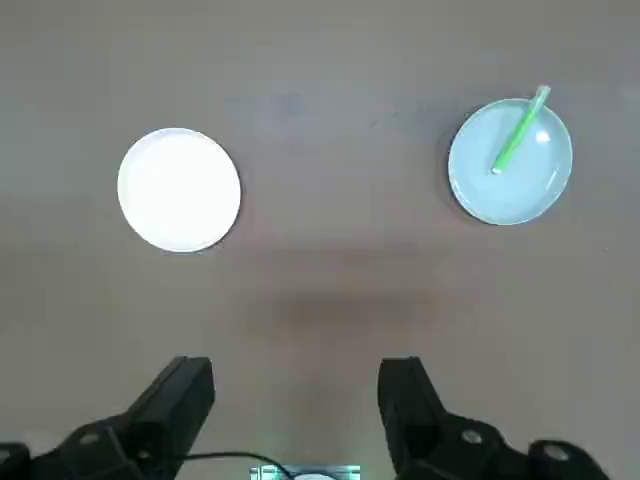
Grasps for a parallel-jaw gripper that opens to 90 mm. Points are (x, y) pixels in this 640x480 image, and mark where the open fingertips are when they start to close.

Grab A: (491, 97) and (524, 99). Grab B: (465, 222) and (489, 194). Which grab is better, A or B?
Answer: B

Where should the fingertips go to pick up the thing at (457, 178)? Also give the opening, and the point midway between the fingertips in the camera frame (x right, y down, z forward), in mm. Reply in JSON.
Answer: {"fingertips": [[496, 130], [512, 180]], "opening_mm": 80, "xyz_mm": [274, -134, 582]}

